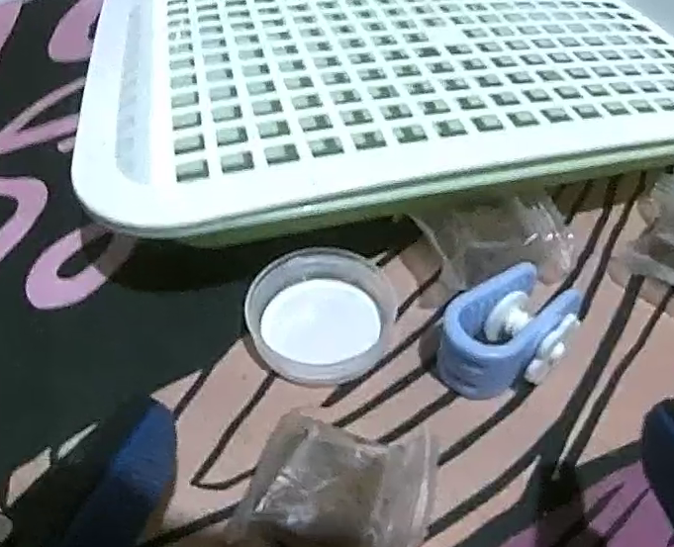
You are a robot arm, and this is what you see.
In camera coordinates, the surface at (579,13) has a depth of 0.307 m.
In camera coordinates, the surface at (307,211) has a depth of 0.160 m.
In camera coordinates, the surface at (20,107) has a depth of 0.257 m.
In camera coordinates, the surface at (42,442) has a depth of 0.148 m.
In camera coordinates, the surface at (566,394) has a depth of 0.158 m.
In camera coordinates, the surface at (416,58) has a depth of 0.260 m.
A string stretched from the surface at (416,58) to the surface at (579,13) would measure 0.125 m.
